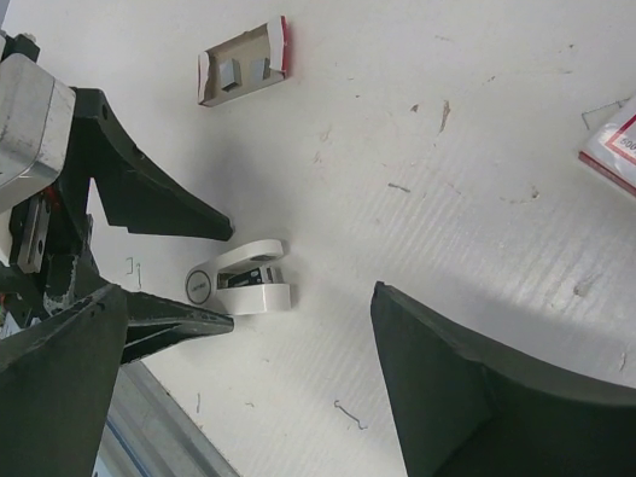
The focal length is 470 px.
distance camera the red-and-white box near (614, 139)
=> ~17 centimetres
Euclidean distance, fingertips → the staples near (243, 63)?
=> ~22 centimetres
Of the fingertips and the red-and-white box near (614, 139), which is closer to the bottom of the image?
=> the fingertips
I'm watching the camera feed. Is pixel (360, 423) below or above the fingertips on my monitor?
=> below
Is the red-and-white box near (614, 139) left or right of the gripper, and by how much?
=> 14 centimetres right
